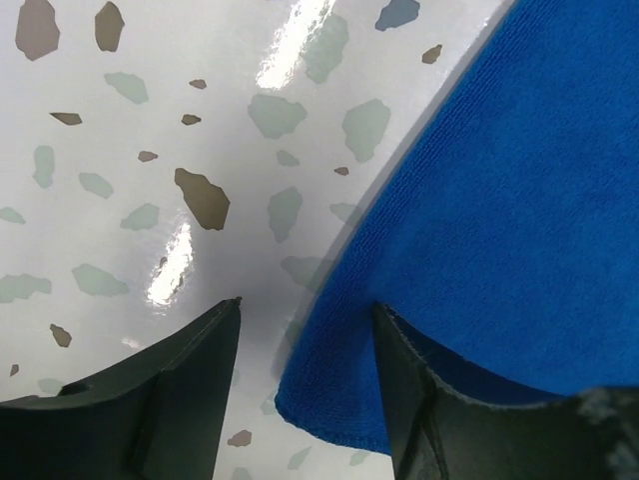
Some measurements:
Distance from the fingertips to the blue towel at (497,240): 8.0 cm.
